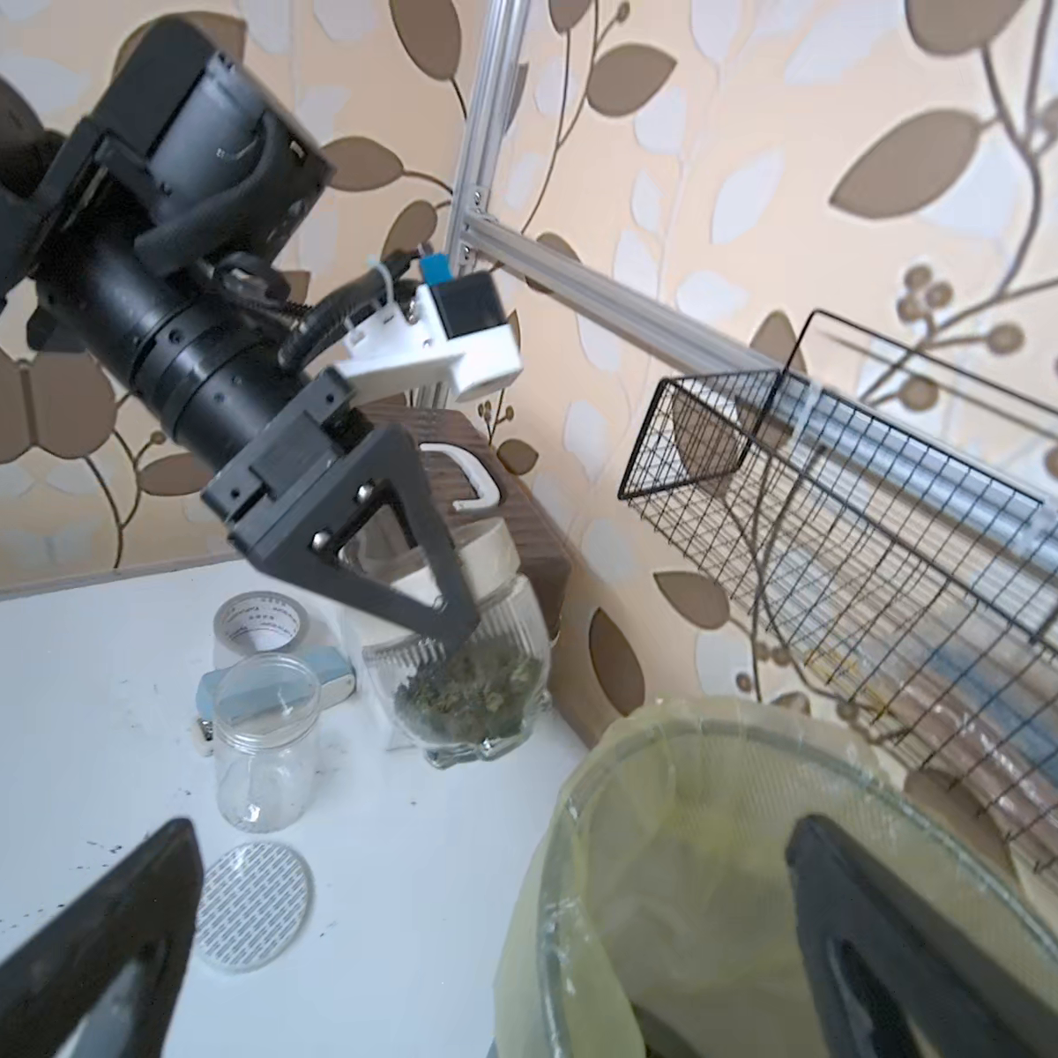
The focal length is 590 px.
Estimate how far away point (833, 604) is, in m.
0.463
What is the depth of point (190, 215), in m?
0.217
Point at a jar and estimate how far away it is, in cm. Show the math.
Location: (265, 707)
Endpoints: (214, 742), (317, 742)
Span in pixels = 317 - 214 = 103 px
Actual span ≈ 8.5 cm
Depth = focal length × actual span / span in pixels = 590 × 8.5 / 103 = 48.7 cm
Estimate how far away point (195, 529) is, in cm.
81.1
